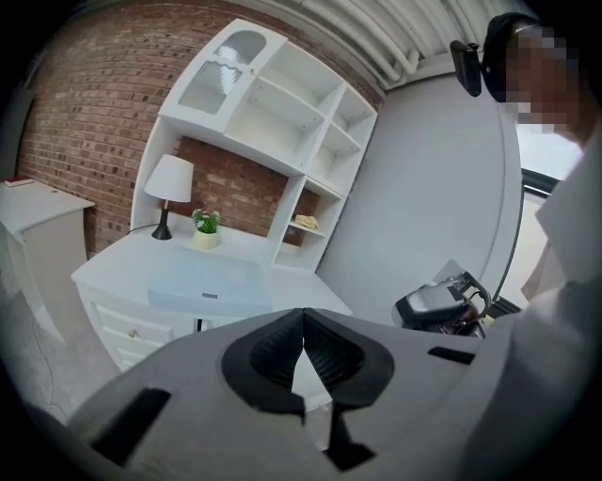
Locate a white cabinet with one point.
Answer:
(38, 226)

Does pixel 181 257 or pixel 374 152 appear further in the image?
pixel 374 152

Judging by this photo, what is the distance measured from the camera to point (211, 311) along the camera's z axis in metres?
0.325

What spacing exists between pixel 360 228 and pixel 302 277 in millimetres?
609

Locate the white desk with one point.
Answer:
[114,268]

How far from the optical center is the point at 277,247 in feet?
2.402

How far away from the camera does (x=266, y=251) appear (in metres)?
0.851

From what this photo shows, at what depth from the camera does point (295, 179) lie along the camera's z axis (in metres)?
0.748

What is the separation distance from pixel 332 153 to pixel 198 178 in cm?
91.1

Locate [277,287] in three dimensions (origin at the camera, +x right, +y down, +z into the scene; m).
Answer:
(-0.100, 0.205, 0.588)

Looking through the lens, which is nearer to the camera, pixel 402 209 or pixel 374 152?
pixel 402 209

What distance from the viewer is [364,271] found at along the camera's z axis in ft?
3.068

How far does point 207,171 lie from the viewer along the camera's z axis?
70.3cm

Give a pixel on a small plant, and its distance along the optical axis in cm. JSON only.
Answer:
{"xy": [205, 226], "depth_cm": 57.8}

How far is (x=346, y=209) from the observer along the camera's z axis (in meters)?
1.223

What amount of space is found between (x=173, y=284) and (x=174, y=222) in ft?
1.631

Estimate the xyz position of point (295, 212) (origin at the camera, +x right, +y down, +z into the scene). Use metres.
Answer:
(-0.040, -0.195, 1.022)

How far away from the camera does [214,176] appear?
0.732 metres

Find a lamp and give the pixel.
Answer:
[170,183]

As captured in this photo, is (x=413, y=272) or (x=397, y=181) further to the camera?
(x=397, y=181)

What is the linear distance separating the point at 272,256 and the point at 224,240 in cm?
32.7
